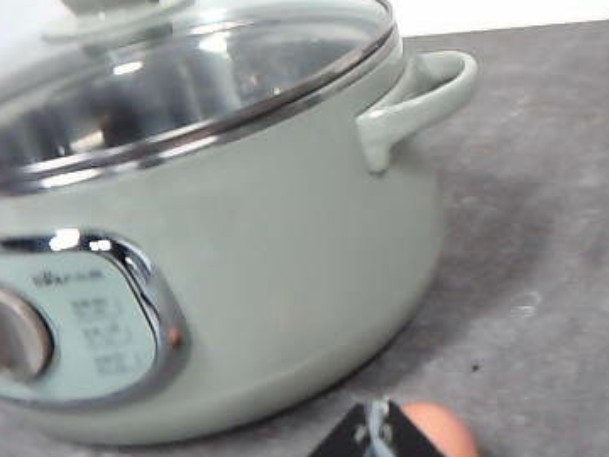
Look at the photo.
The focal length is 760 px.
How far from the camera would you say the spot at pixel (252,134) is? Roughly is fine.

28 cm

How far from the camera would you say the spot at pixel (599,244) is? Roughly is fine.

40 cm

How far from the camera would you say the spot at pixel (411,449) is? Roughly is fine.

11 cm

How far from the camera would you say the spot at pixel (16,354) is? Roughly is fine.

29 cm

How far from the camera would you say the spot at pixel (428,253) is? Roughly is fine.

35 cm

